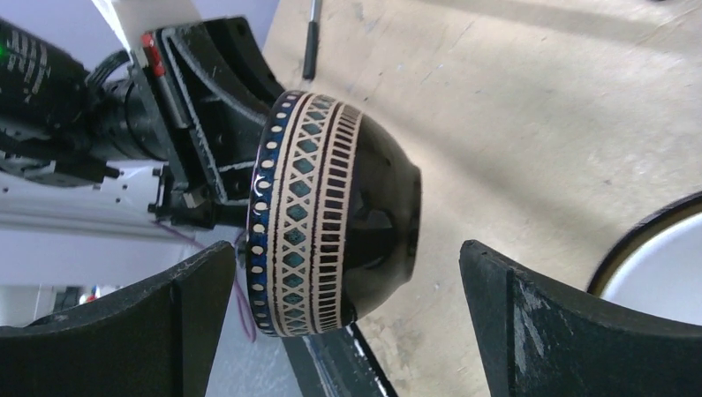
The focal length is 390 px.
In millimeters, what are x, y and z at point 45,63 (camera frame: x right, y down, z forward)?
(-171, -76, 214)

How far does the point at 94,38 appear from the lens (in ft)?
2.065

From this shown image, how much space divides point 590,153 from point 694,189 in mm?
53

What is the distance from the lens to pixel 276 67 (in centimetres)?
63.7

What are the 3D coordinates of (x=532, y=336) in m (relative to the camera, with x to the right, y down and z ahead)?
(0.044, 0.034, 0.092)

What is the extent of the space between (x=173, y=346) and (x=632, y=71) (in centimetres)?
25.4

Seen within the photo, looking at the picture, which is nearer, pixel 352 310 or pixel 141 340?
pixel 141 340

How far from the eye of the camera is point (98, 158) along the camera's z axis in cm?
27.9

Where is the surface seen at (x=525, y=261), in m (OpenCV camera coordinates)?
(0.112, 0.040, 0.243)

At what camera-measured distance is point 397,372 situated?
1.040 feet

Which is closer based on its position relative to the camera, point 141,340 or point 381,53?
point 141,340

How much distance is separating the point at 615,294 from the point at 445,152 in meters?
0.189

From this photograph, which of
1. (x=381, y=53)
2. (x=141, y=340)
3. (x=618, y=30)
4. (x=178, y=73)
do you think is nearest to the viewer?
(x=141, y=340)

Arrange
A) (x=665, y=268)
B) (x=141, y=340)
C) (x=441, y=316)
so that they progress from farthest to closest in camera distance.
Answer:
(x=441, y=316), (x=665, y=268), (x=141, y=340)

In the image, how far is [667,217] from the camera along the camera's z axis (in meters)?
0.133

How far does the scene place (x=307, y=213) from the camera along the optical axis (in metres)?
0.143

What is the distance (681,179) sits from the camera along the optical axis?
0.185m

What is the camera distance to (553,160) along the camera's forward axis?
238 millimetres

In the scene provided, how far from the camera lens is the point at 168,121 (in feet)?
0.691

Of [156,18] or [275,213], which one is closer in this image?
[275,213]

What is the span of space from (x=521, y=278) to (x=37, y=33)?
0.781 meters
